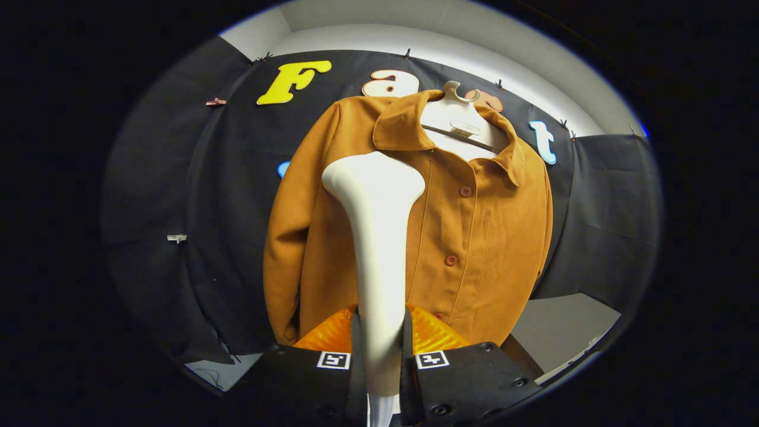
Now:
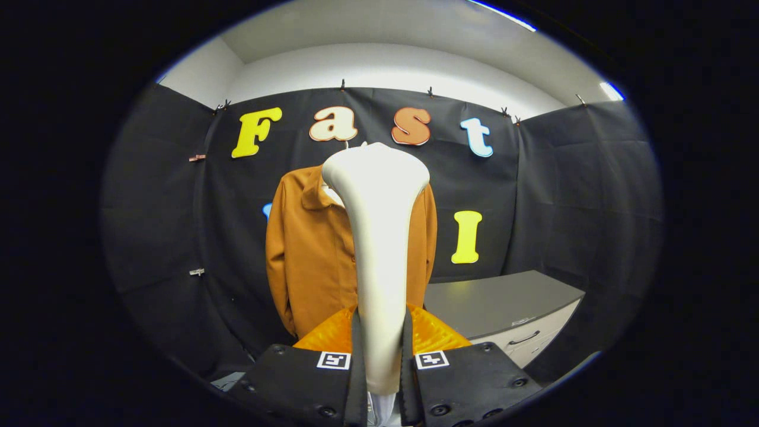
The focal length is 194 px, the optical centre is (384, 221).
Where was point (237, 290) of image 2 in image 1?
[221, 271]
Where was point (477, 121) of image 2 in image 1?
[543, 126]
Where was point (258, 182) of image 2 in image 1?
[279, 135]
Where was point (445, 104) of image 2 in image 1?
[514, 100]
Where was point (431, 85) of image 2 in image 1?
[500, 78]
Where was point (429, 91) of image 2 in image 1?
[499, 83]
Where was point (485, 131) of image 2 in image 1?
[550, 138]
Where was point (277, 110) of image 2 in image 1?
[326, 63]
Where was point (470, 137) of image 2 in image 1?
[538, 139]
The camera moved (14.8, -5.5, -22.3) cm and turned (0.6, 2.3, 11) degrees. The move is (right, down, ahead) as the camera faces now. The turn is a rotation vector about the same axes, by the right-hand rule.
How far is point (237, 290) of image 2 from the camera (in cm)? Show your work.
In image 1: (221, 271)
Lens distortion: too large to triangulate
Estimated depth ~ 76.5 cm
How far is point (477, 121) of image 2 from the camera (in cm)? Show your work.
In image 1: (543, 126)
Lens distortion: too large to triangulate
Estimated depth ~ 89.5 cm
